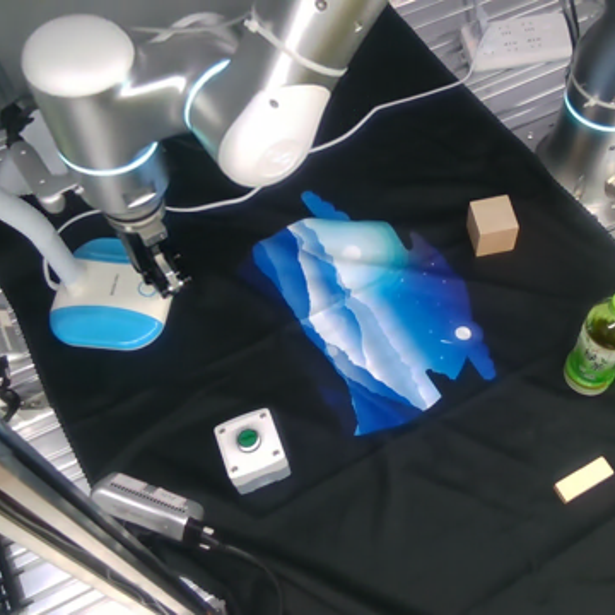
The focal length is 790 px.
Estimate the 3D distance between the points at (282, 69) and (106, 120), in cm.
17.6
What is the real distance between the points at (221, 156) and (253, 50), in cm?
10.0
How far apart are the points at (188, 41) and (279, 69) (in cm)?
11.1
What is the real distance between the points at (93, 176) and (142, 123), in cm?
9.4
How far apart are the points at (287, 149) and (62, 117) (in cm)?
20.3
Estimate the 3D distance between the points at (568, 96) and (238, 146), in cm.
56.5
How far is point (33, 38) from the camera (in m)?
0.657
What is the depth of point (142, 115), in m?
0.736
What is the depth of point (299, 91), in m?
0.698
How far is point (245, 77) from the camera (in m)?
0.701
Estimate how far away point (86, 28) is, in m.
0.666
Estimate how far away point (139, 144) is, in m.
0.775
